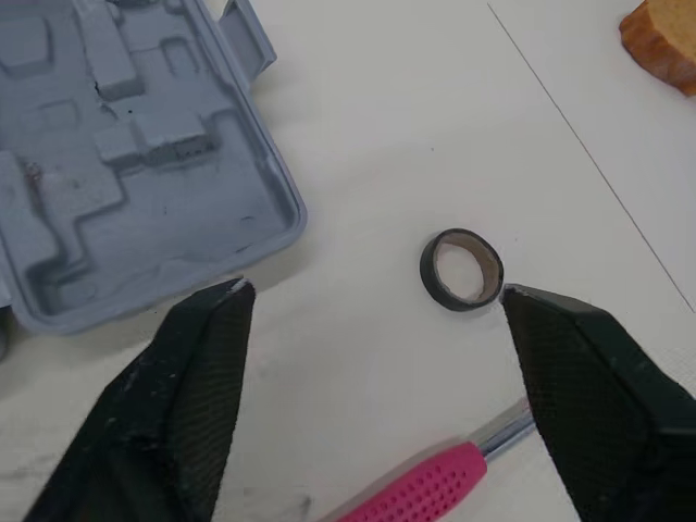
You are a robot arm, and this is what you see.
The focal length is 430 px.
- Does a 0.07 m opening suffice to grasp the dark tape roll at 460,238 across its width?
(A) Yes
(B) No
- (A) Yes
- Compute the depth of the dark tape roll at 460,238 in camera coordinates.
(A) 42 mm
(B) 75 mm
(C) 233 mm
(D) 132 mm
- (C) 233 mm
